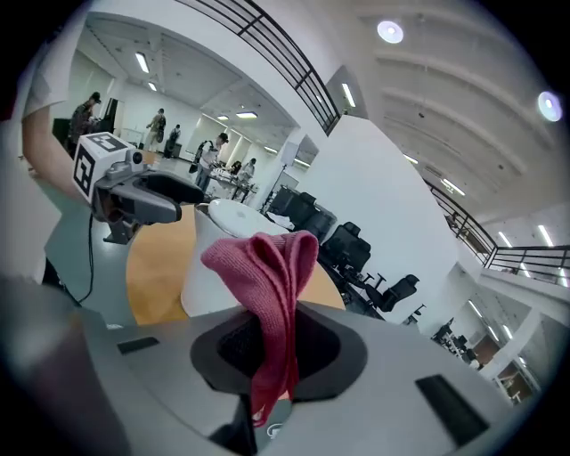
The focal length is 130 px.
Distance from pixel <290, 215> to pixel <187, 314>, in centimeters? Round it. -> 260 centimeters
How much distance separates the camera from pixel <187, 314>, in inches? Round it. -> 11 inches
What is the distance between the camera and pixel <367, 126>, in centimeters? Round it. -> 245 centimeters
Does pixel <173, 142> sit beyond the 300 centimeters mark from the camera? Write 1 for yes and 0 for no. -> 1
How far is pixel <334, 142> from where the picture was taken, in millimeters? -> 2987 millimeters
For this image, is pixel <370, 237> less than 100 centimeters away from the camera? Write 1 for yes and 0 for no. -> 0
